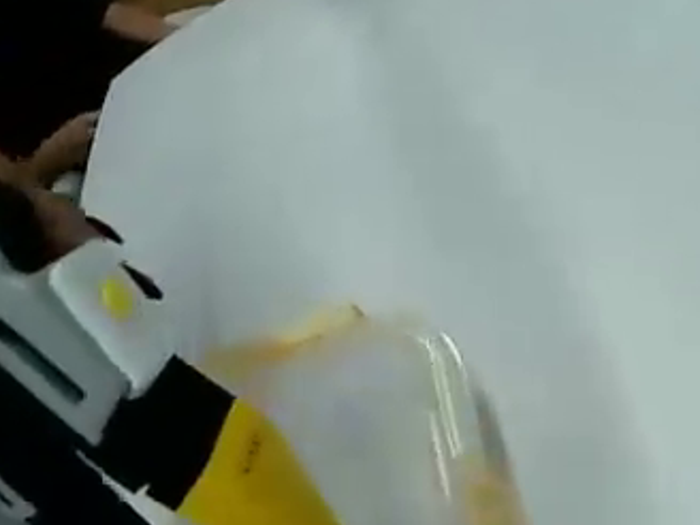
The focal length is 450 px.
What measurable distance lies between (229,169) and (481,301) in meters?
0.201

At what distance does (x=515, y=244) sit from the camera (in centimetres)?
20.4

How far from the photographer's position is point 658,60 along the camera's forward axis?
0.221 meters

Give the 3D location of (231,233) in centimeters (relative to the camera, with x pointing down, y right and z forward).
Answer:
(-1.9, -7.5, 27.8)

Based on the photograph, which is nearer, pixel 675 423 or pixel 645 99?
pixel 675 423

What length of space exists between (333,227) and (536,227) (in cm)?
10.7

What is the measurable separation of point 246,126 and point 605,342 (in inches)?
10.96

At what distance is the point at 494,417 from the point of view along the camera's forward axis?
0.174 metres

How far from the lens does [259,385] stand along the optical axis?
22.2 centimetres

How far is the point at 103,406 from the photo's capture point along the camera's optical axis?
0.078 metres

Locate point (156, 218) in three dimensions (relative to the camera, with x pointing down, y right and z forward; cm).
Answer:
(-3.7, -14.6, 31.9)

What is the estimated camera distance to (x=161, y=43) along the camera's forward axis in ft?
1.620

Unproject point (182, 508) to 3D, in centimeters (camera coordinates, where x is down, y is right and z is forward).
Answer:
(5.3, -3.9, 8.4)

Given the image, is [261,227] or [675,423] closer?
[675,423]

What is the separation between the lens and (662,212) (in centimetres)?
18.2

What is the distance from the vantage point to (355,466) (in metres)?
0.185

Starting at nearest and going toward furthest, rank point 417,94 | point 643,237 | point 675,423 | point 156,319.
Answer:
point 156,319
point 675,423
point 643,237
point 417,94

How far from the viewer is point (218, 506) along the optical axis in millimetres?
86

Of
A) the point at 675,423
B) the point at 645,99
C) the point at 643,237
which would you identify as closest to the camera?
the point at 675,423

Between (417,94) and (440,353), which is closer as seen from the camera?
(440,353)

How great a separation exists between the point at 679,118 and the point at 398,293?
7.65 inches

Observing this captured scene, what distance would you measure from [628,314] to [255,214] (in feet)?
0.710

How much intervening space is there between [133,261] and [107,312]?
0.258 meters
